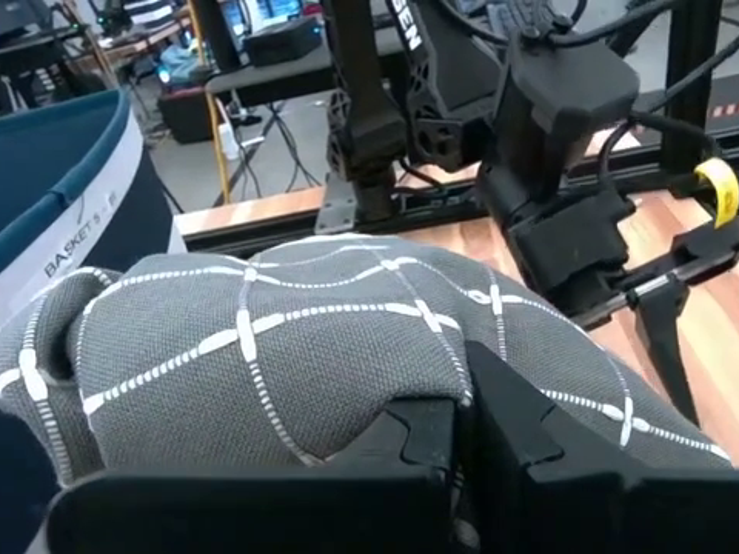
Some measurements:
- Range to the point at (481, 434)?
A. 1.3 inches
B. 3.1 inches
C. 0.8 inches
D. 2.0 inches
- B
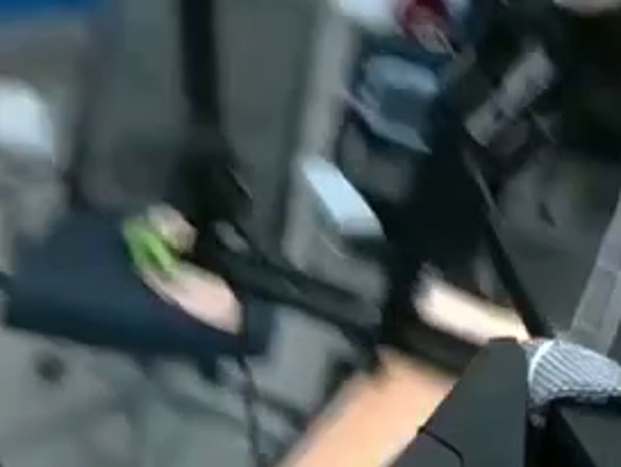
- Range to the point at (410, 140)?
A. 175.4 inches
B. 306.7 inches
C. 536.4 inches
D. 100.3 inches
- D
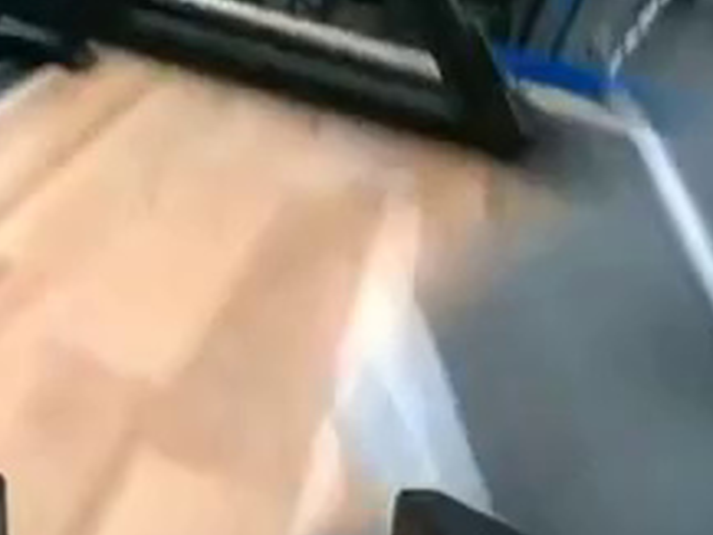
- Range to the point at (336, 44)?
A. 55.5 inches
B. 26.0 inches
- B
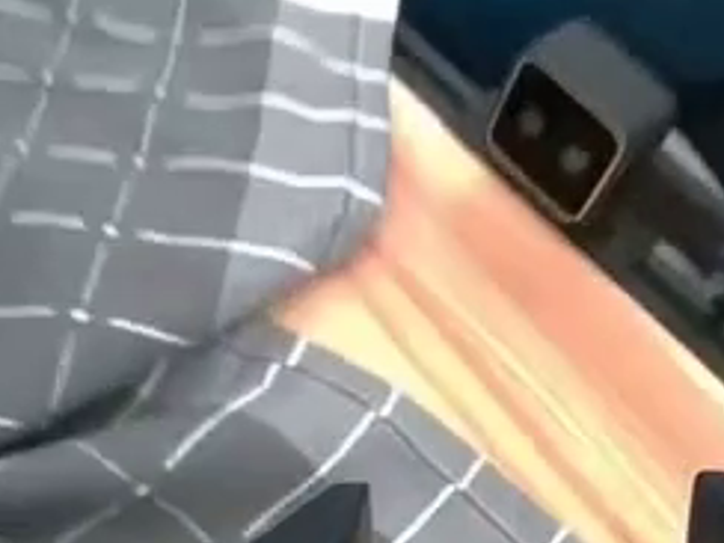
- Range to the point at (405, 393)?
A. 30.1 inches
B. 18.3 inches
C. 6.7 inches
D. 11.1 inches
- D
